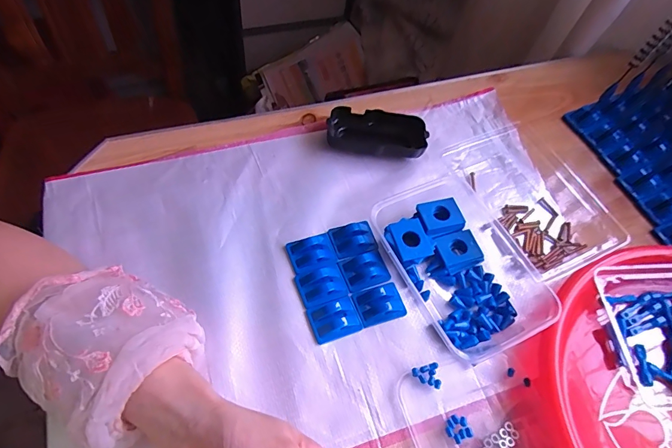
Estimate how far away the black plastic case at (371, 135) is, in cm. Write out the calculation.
Opposite edges: (326, 124), (429, 136)
True size ≈ 11.8 cm
Size in the image = √((429 - 326)² + (136 - 124)²) = 104 px
Focal length ≈ 400 px
Distance = focal length × true size / size in the image = 400 × 11.8 / 104 = 45.4 cm
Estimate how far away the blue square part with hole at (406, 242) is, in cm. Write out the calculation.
Opposite edges: (396, 221), (422, 261)
True size ≈ 4.6 cm
Size in the image = √((422 - 396)² + (261 - 221)²) = 48 px
Distance = focal length × true size / size in the image = 400 × 4.6 / 48 = 38.3 cm
